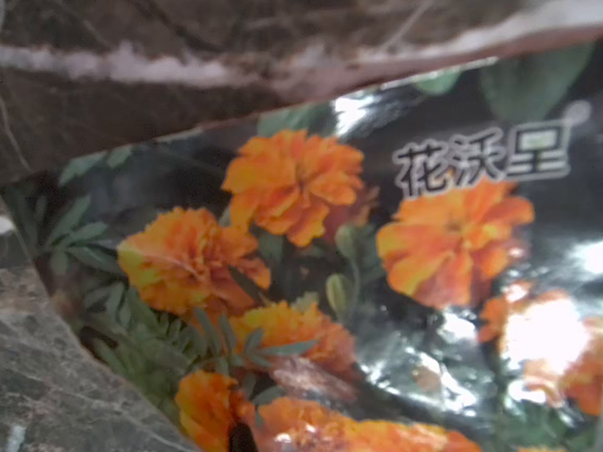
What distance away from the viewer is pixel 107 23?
69mm

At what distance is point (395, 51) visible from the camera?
0.222 feet

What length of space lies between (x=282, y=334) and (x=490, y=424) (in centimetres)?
5.0

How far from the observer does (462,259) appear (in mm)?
77

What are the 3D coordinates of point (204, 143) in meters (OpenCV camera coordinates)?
(-0.021, -0.016, 0.074)

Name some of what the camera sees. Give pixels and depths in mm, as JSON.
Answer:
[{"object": "held marigold packet", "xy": [363, 318], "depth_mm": 83}]

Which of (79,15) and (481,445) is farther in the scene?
(481,445)

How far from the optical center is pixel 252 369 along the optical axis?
89mm

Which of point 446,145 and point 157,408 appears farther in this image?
point 157,408

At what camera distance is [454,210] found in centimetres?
7.4

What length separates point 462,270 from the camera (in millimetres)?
78

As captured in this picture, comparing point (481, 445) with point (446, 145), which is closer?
point (446, 145)

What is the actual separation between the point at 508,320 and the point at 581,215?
2.2 cm

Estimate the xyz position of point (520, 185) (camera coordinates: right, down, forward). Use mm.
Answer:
(37, -6, 73)

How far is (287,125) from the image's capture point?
7.2cm

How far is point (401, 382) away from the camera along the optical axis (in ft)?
0.287

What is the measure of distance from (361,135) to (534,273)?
0.041 m

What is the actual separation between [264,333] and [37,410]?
0.095 meters
